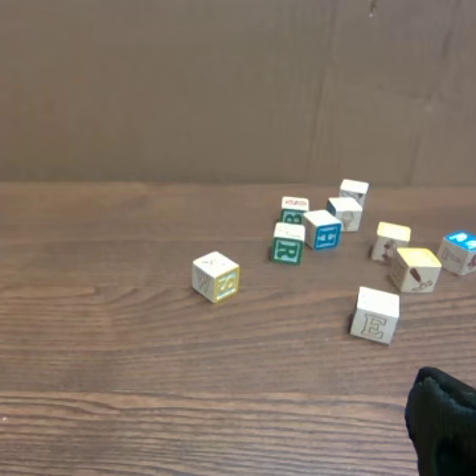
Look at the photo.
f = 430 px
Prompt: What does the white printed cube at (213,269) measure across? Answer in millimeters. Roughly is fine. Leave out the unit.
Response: 48

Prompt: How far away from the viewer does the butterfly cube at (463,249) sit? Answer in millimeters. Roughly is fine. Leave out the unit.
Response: 408

